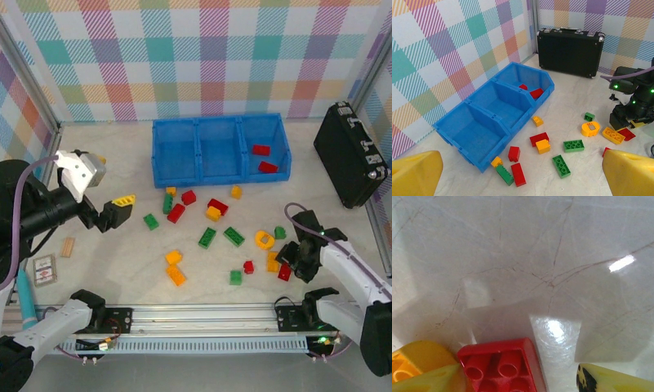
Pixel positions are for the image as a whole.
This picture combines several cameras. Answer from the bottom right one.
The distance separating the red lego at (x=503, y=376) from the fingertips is 1.5 centimetres.
